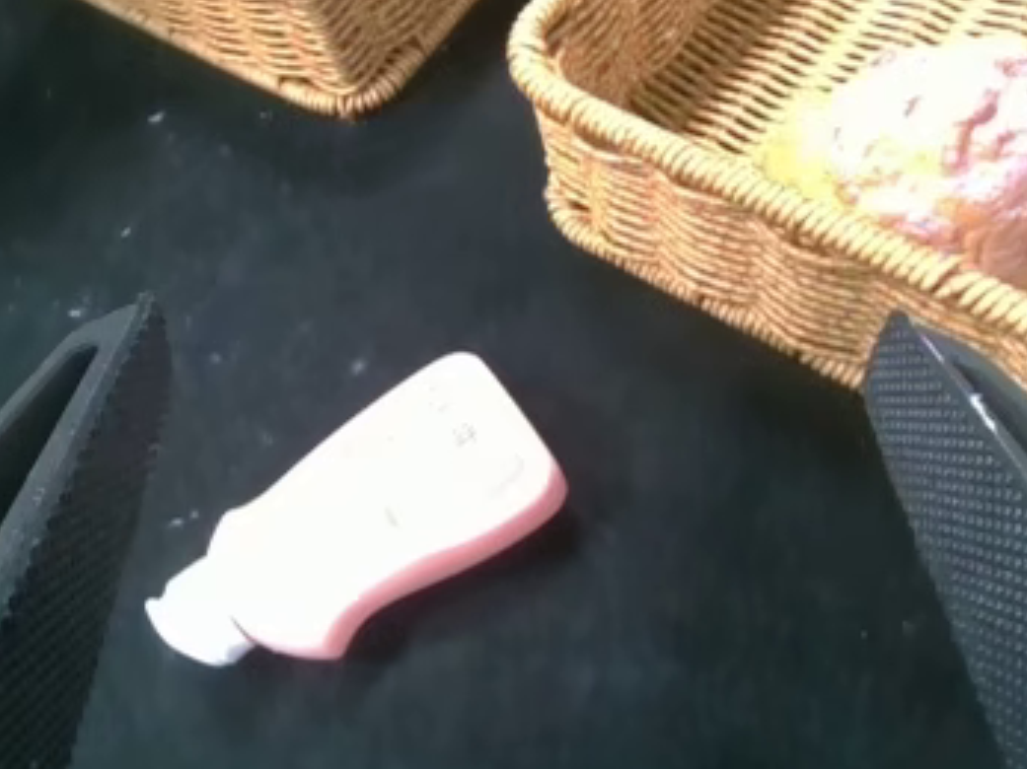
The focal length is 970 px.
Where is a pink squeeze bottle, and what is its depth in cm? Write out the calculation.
Pixel: (430, 483)
Edges: (177, 650), (524, 419)
Apparent span = √((524 − 177)² + (650 − 419)²) = 417 px
Real span ≈ 11.3 cm
Distance = focal length × real span ÷ apparent span = 970 × 11.3 ÷ 417 = 26.3 cm
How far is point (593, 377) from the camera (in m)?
0.285
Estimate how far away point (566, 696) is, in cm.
24.4
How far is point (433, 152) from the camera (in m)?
0.342
